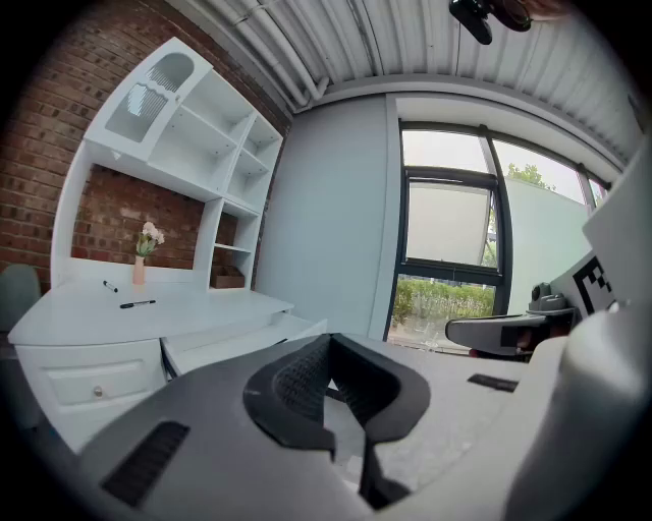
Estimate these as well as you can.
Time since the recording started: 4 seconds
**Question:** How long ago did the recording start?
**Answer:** The recording started 4 seconds ago.

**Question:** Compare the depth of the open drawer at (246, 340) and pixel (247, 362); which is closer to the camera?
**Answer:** pixel (247, 362)

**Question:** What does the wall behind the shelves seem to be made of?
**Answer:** It seems to be made of reddish-brown bricks.

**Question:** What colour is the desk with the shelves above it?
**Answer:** White

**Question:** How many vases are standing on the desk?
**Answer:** One

